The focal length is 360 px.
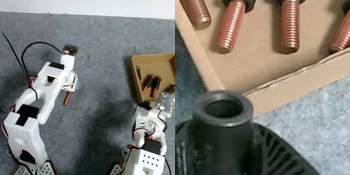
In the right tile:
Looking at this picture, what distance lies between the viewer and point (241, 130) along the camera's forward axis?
0.362 ft

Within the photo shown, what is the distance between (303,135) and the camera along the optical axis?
16.8 cm

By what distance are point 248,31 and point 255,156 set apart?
0.283ft

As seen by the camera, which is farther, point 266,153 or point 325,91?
point 325,91

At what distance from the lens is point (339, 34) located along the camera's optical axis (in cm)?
17.5

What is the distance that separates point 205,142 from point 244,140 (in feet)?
0.040

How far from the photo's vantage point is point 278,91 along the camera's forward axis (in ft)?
0.487

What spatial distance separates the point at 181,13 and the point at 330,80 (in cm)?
7.5

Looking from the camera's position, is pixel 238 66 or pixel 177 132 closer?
pixel 177 132

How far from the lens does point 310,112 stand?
0.564 feet

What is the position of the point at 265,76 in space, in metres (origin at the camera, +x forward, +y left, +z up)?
(0.177, -0.001, 0.005)

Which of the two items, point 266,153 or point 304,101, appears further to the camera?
point 304,101

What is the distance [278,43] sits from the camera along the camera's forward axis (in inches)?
7.23

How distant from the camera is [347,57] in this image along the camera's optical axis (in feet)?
0.486

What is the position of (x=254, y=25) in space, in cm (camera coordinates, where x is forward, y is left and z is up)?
(18.8, 0.4, 3.3)

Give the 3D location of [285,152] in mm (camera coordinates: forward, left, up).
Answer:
(111, -7, -20)

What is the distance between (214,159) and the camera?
11.4 centimetres

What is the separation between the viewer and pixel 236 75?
0.584ft

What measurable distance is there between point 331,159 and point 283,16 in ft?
0.236

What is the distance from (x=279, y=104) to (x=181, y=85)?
0.050 m
